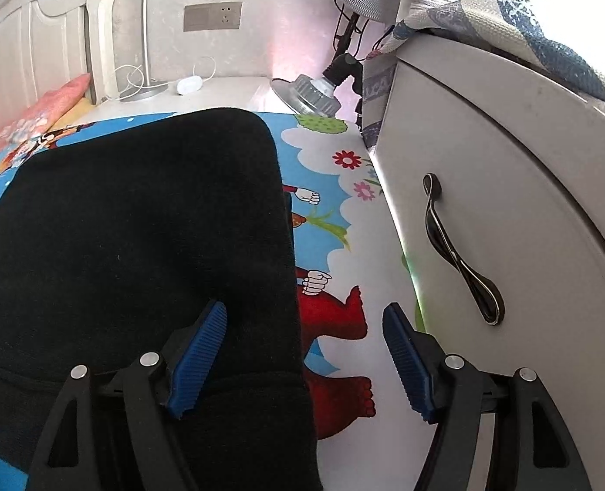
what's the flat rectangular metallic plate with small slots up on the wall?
It's a wall socket.
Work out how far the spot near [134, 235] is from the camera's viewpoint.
0.138 m
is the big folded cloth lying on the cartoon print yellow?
No, the big cloth is black.
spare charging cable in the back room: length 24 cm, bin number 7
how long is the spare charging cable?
24 cm
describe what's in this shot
A gripper with blue pads is over a black cloth on a colorful cartoon-print surface, next to a white cabinet with a twisted dark handle.
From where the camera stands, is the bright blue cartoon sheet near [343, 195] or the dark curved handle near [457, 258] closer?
the dark curved handle
